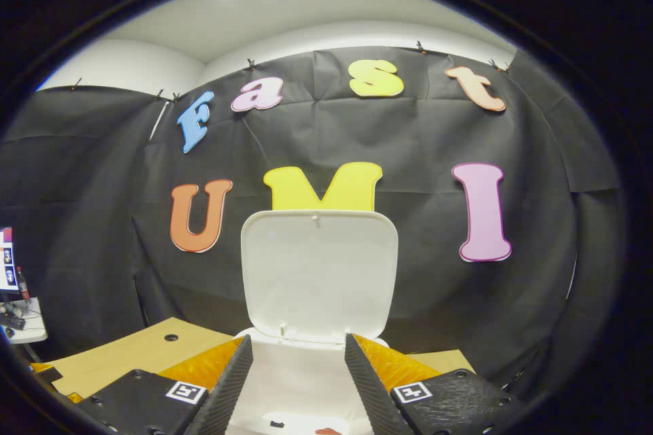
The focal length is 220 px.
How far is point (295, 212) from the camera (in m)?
0.247
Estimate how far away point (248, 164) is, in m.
0.665
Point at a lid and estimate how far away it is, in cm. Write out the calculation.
Location: (318, 252)
Edges: (243, 276), (395, 276)
Apparent span = 395 - 243 = 152 px
Actual span ≈ 19.2 cm
Depth = focal length * actual span / apparent span = 220 * 19.2 / 152 = 27.8 cm
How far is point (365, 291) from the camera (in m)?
0.254
